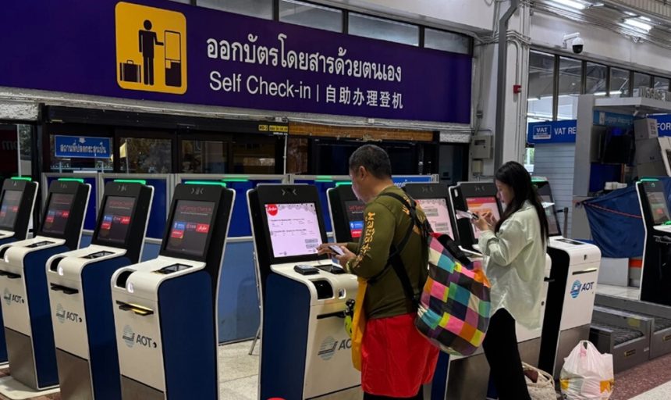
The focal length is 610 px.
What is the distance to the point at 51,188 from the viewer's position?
4.04 metres

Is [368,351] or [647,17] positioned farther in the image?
[647,17]

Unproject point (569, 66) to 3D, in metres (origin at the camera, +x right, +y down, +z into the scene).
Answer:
(4.06, -2.31, 10.60)

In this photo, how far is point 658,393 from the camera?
4.05m

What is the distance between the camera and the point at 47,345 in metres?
3.88

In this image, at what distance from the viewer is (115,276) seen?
9.52 ft

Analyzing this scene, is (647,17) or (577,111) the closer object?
(577,111)

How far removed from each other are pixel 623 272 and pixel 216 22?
5762mm

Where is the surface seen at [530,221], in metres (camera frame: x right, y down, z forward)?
(0.99, 0.11, 3.09)

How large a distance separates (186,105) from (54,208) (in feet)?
8.67

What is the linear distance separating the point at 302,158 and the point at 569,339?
426cm

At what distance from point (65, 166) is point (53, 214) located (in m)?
1.98

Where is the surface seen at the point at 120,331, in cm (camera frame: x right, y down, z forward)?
(-104, 63, 295)

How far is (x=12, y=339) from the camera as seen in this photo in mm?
4016

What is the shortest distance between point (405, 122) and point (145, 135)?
361cm

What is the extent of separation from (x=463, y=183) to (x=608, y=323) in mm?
2201

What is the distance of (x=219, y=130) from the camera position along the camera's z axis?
6652 millimetres

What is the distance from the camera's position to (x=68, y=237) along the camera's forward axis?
12.5 feet

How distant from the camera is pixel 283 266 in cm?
291

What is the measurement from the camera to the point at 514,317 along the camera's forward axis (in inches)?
123

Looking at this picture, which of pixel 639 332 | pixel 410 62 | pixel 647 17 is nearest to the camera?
pixel 639 332

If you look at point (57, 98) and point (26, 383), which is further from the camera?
point (57, 98)

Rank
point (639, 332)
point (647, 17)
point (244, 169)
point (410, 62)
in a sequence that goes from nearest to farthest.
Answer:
point (639, 332)
point (244, 169)
point (410, 62)
point (647, 17)
